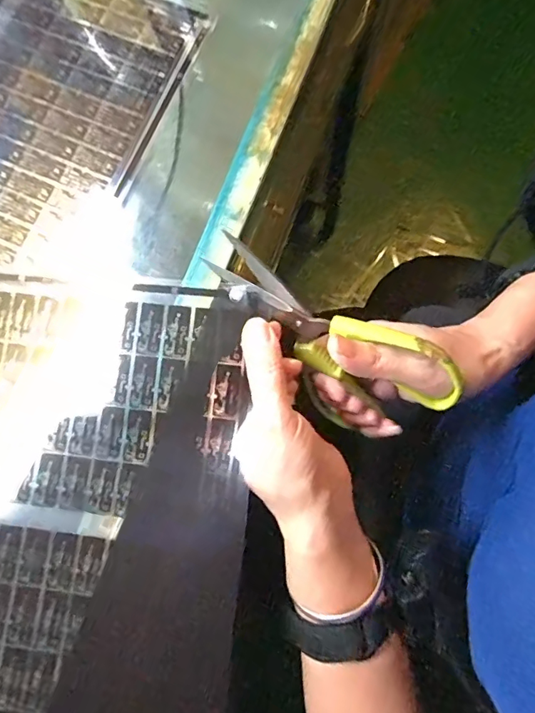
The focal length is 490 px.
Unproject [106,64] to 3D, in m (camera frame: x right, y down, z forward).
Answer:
(-0.111, -0.203, 0.338)

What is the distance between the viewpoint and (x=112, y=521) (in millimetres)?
284

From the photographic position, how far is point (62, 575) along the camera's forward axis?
0.911 ft

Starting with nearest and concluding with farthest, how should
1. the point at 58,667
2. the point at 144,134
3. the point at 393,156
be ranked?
the point at 58,667 < the point at 144,134 < the point at 393,156

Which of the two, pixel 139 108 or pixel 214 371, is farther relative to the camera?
pixel 139 108

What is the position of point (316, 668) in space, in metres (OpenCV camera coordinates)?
(0.029, 0.184, 0.289)

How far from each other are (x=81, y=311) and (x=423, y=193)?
3.220 ft

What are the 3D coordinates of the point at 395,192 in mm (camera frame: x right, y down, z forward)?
(287, -369, 1087)

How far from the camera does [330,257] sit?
1.116 m

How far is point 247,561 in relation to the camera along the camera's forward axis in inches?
11.60

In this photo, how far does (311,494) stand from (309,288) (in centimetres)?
86.8

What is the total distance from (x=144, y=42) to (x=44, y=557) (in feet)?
1.121

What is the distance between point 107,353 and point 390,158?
94.7 centimetres

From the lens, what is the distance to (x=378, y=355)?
0.865ft

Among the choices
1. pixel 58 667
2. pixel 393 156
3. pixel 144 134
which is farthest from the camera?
pixel 393 156

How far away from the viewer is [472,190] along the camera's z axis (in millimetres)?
1076

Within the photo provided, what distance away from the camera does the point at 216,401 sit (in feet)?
0.932

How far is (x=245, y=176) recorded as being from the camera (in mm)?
326

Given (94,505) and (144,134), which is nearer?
(94,505)

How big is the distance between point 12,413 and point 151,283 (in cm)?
11.5

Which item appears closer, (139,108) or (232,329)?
(232,329)

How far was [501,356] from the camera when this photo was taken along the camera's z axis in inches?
11.42

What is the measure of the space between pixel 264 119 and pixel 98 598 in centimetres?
31.6
